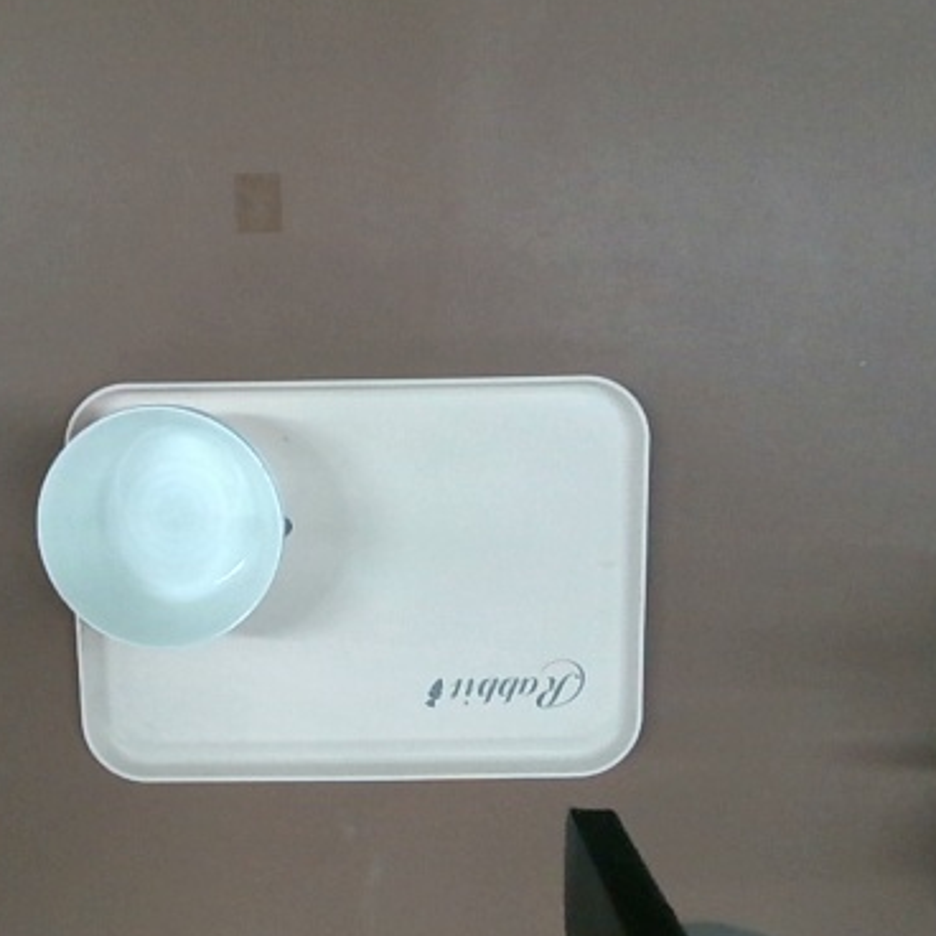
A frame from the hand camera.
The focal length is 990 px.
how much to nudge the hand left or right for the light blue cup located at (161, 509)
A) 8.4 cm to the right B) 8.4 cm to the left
B)
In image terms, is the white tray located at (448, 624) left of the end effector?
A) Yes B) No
B)
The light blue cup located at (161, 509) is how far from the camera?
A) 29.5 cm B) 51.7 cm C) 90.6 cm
B)
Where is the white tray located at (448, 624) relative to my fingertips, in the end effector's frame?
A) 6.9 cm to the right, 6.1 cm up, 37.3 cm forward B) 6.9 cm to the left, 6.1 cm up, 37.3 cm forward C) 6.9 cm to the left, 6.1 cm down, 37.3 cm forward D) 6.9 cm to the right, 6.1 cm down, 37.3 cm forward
D)
